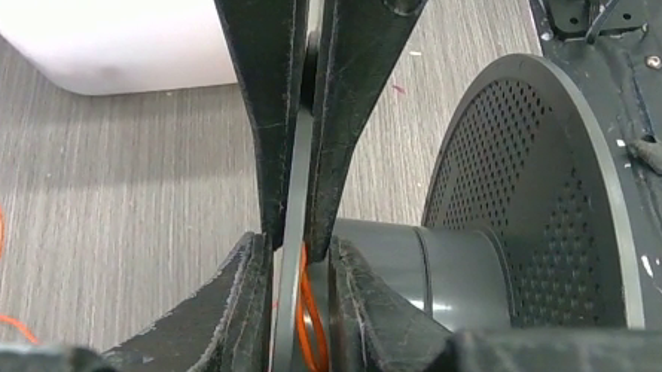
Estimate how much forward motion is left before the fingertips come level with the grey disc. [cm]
2.2
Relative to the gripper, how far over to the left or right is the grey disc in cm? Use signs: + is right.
6.2
